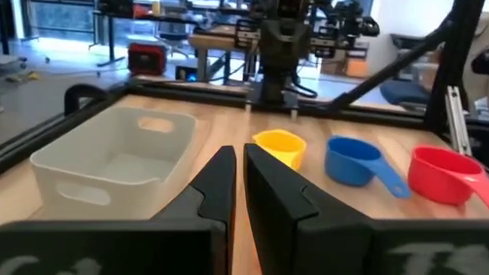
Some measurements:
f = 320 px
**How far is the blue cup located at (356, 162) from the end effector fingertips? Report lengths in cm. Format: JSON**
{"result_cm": 38.6}

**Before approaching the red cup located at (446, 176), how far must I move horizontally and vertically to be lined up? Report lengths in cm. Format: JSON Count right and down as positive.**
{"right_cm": 30.4, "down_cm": 17.6}

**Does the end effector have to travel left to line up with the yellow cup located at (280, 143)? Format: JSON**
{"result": false}

